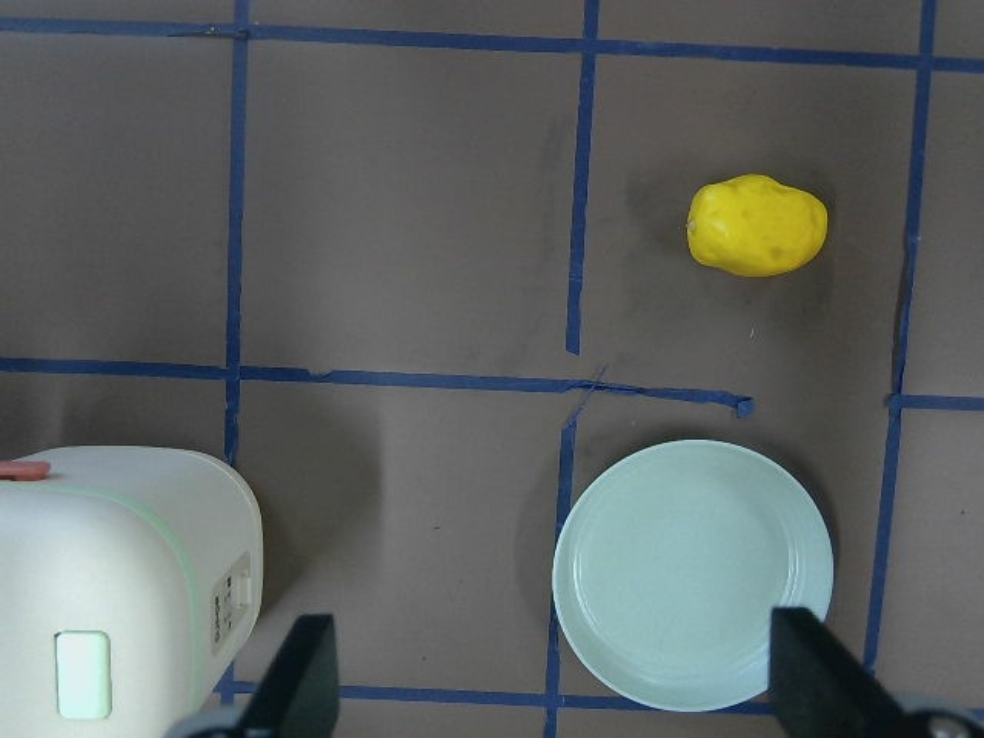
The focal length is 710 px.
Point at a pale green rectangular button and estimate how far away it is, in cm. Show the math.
Location: (80, 649)
Opposite edges: (57, 675), (109, 675)
Span in pixels = 109 - 57 = 52 px
Real span ≈ 2.5 cm
Depth = focal length · real span / span in pixels = 710 · 2.5 / 52 = 34.1 cm
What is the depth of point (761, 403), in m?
0.517
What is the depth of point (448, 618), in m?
0.531
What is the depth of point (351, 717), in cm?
53.7
